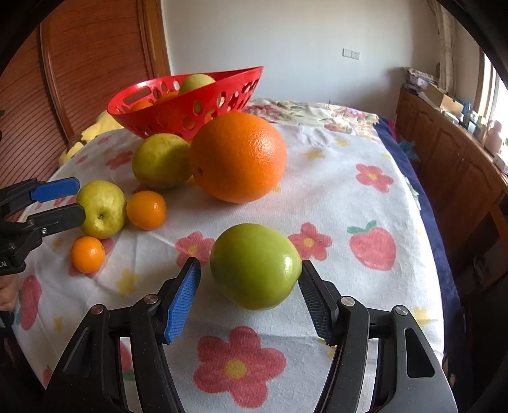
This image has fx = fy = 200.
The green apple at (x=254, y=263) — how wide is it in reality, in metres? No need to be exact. Probably around 0.05 metres.
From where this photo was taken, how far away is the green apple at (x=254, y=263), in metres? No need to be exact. The camera is 0.09 metres from the green apple at (x=254, y=263).
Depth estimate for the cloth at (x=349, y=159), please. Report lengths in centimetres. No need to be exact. 23 centimetres from the camera.
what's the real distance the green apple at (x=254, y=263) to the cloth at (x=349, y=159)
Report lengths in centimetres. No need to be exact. Close to 21 centimetres.
